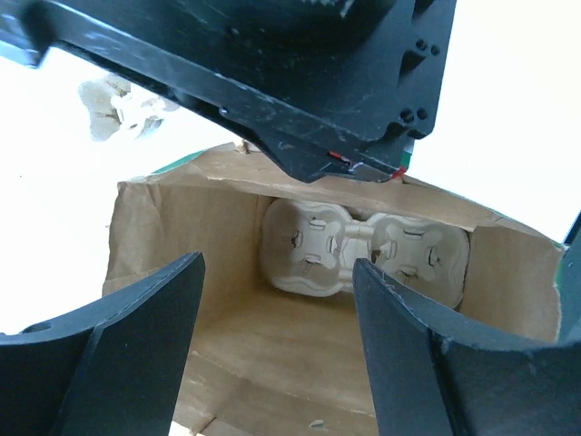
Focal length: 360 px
Q: Is there a pale pulp carrier in view? Answer yes or no.
A: yes
Q: Compared with point x=260, y=342, is point x=417, y=350 closer to the camera? Answer yes or no.
A: yes
